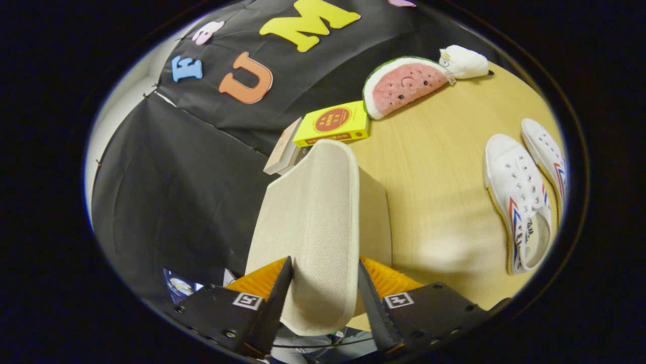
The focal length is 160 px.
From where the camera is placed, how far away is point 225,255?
32.10 inches

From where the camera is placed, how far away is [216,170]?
85.5cm

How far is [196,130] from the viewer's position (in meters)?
0.76

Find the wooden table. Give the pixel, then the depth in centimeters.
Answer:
[434, 167], 26.2 centimeters

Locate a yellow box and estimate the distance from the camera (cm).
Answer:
(333, 123), 49.5 cm

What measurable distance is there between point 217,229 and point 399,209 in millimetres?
1024

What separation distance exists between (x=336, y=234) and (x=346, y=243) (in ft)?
0.04

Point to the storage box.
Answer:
[376,223]

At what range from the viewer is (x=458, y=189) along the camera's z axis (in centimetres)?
20.9

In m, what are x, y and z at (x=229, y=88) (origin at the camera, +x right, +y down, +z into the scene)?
(-0.564, -0.643, 0.638)

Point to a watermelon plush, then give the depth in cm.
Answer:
[404, 86], 31.6 cm

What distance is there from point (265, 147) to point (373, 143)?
836 millimetres

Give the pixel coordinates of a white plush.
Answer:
(464,61)

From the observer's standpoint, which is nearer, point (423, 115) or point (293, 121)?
point (423, 115)

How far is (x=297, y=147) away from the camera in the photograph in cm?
58.3

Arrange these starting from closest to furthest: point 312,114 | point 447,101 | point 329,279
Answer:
point 329,279 → point 447,101 → point 312,114

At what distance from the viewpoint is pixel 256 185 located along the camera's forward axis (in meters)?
1.01

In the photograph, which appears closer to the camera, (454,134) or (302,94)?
(454,134)

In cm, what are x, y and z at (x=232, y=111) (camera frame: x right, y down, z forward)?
(-59.3, -53.0, 78.9)

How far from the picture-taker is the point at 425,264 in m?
0.18

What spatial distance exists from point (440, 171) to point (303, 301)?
307mm

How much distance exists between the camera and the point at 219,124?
845 millimetres
